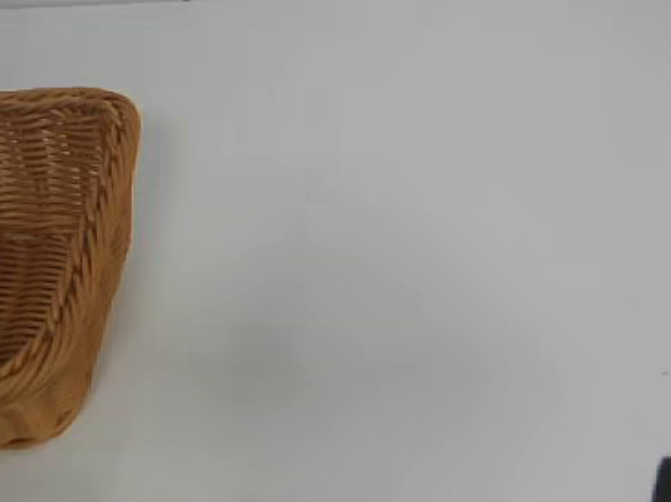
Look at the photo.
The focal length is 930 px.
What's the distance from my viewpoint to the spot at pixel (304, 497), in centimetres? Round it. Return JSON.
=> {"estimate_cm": 39}
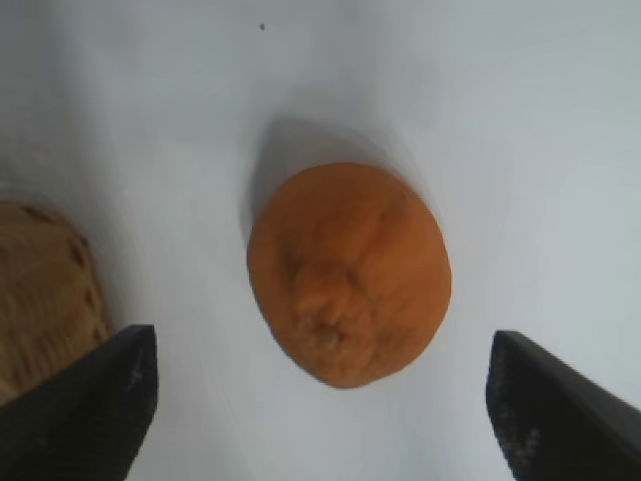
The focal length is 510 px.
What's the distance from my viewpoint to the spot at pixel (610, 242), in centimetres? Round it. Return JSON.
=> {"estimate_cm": 20}
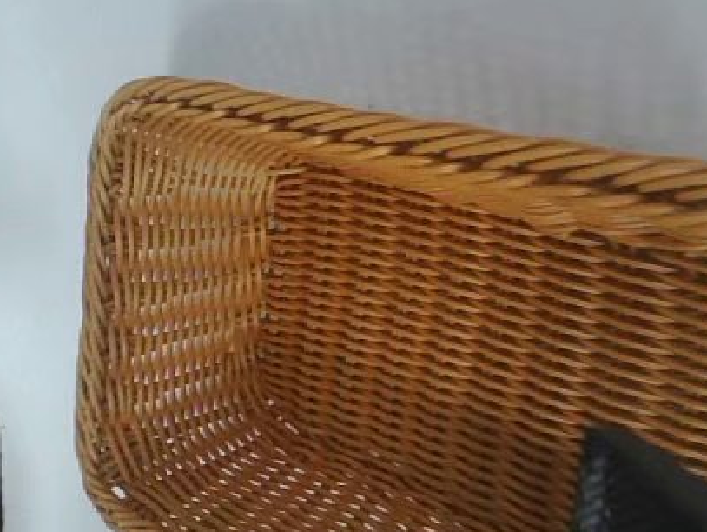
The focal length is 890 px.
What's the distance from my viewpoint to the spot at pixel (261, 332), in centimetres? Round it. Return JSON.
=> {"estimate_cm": 40}
